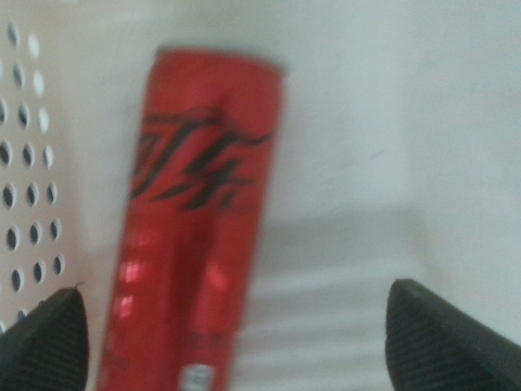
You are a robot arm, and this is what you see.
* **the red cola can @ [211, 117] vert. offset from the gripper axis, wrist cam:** Up 3 cm
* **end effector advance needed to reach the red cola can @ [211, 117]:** 7 cm
